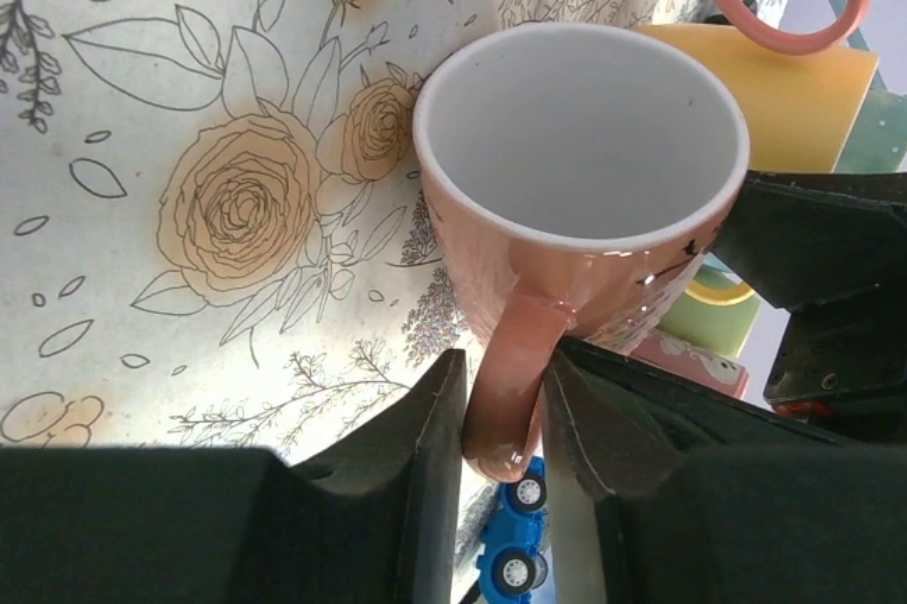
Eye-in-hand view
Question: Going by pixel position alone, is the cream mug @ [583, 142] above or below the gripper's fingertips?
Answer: The cream mug @ [583, 142] appears above the gripper's fingertips in the camera image.

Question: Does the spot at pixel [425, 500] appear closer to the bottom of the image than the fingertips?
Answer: Yes.

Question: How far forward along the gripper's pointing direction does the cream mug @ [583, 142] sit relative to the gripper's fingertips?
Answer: Approx. 7 centimetres.

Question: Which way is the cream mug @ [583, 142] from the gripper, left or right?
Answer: Should be right.

